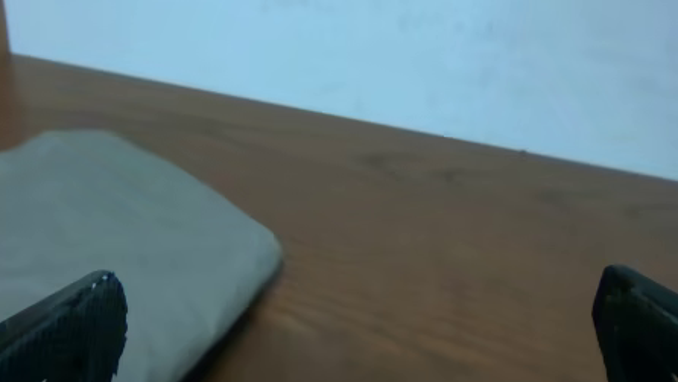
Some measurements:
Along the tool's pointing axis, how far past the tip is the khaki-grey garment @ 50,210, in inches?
7.1
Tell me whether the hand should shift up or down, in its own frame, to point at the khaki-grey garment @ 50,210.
down
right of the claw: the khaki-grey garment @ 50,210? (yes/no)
No.
